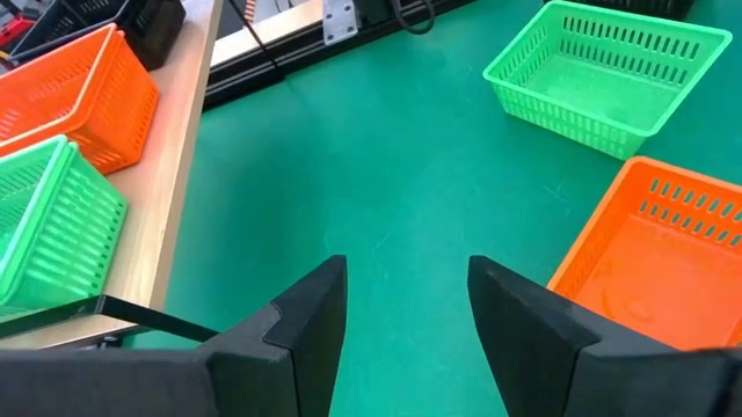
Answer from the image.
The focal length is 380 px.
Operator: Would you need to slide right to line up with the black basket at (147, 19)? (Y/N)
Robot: N
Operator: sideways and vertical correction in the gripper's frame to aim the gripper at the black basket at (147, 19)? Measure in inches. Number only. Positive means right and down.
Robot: -9.4, -4.4
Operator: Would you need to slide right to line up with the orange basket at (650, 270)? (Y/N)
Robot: Y
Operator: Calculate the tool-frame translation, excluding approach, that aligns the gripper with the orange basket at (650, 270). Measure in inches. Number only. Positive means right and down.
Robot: 7.7, 3.2
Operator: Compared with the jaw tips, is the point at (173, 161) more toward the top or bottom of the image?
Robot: top
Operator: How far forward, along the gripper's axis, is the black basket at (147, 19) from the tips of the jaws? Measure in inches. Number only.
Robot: 12.6
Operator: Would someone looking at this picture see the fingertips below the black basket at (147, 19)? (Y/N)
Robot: Y
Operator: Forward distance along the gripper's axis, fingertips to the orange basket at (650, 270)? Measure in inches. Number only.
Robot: 6.0
